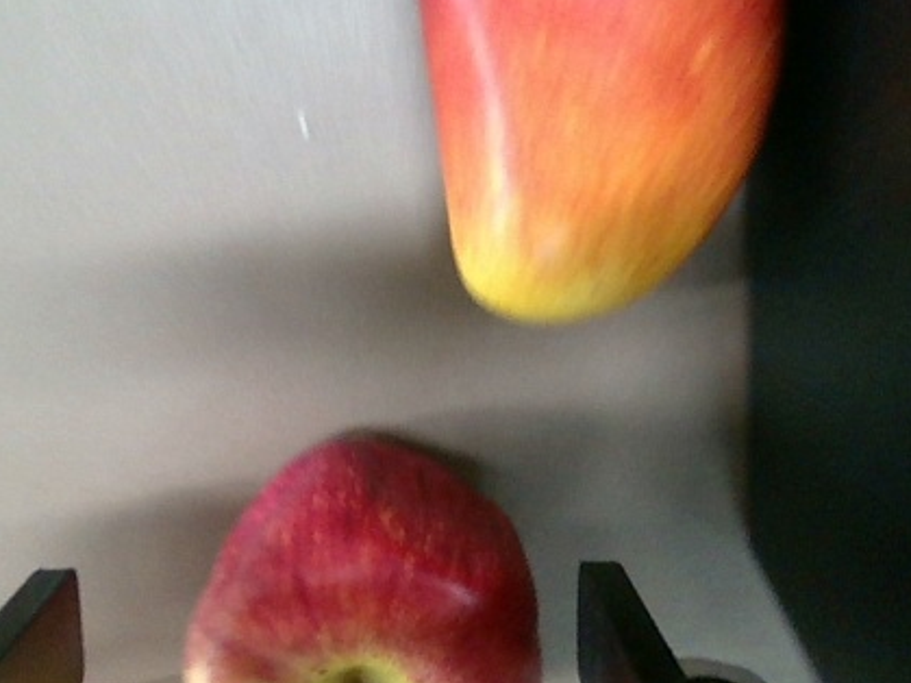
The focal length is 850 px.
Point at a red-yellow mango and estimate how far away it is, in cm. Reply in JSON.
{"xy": [601, 20], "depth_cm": 12.7}
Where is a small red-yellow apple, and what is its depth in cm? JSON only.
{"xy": [362, 636], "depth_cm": 14.0}
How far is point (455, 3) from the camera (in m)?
0.136
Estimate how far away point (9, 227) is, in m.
0.189
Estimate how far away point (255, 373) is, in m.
0.195
